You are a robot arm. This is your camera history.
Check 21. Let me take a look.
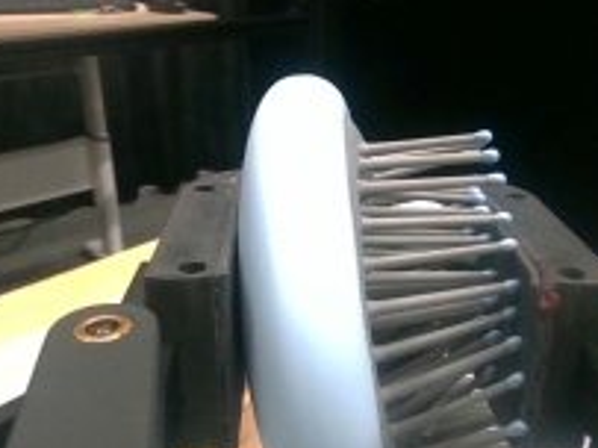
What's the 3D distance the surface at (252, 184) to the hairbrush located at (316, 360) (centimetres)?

2.8

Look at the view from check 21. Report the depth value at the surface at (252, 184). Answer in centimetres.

9.2

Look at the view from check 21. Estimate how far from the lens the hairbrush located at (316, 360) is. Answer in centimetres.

7.8

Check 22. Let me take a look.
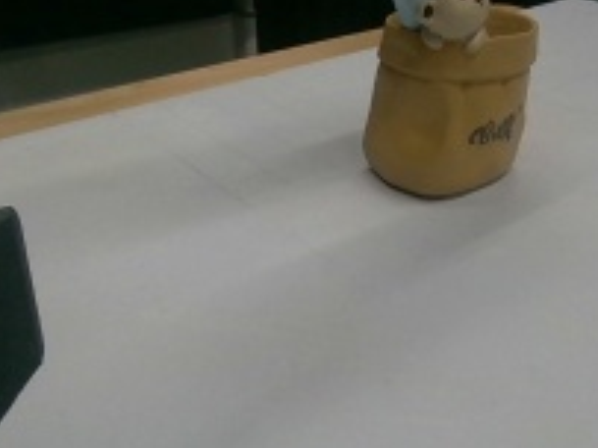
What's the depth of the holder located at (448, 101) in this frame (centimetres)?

29.7

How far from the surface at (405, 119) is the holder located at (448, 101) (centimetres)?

2.3

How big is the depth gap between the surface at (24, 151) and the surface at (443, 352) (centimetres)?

15.4

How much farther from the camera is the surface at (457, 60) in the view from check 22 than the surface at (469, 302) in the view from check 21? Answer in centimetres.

19.8

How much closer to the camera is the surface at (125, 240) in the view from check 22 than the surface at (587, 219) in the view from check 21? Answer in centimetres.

97.0

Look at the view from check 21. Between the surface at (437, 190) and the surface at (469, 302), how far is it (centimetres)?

2.4

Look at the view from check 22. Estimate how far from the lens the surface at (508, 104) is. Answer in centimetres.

31.0

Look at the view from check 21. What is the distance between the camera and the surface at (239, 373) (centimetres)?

9.0

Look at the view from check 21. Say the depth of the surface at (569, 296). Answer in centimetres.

8.1

